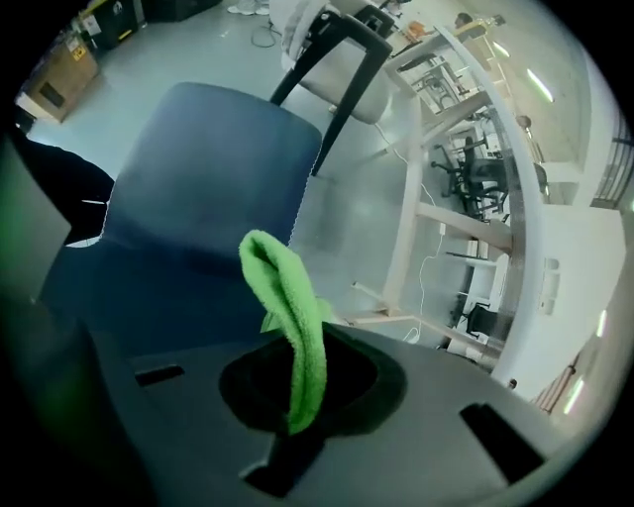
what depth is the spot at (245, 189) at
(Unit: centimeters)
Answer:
Close to 23.6 cm.
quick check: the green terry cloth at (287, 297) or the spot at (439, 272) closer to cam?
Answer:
It's the green terry cloth at (287, 297).
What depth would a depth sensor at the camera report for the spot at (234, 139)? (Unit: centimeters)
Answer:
I'd say 21.4 cm.
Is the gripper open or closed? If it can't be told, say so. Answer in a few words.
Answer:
Can't tell from this view.
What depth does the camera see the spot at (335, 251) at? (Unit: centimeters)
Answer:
I'd say 81.2 cm.
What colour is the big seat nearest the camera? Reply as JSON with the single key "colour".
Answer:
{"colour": "blue"}
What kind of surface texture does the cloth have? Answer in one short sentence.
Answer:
The cloth has a soft, fuzzy texture.
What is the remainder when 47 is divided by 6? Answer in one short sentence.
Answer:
The remainder is 5.
